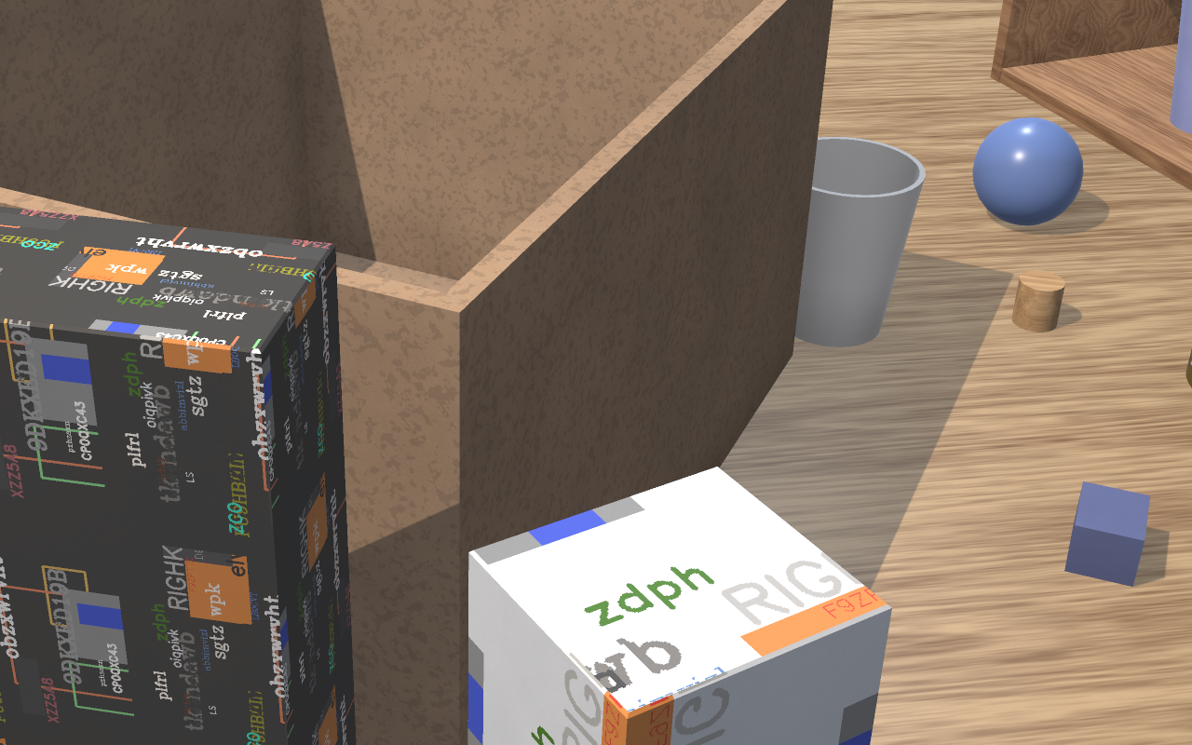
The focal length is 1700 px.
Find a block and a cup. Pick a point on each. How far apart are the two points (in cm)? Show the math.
Block: pixel (1108, 534), depth ≈ 73.9 cm
Cup: pixel (855, 238), depth ≈ 88.0 cm
Offset across the image ≈ 16.5 cm
Depth offset = 88.0 - 73.9 = 14.1 cm
Total distance = sqrt(offset across the image^2 + depth offset^2) = sqrt(16.5^2 + 14.1^2) = 21.7 cm
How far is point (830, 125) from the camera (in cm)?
119.8
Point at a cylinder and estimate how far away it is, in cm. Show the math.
Pixel: (1037, 301)
Opposite edges: (1032, 331), (1044, 271)
Apparent size = sqrt((1044 - 1032)^2 + (331 - 271)^2) = 61 px
Physical size ≈ 3.4 cm
Depth = focal length * physical size / apparent size = 1700 * 3.4 / 61 = 94.8 cm
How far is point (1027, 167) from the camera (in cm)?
102.4
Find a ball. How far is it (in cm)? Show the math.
Pixel: (1027, 171)
Opposite edges: (972, 171), (1083, 171)
Apparent size = 1083 - 972 = 111 px
Physical size ≈ 6.6 cm
Depth = focal length * physical size / apparent size = 1700 * 6.6 / 111 = 101.1 cm
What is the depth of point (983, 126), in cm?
120.9
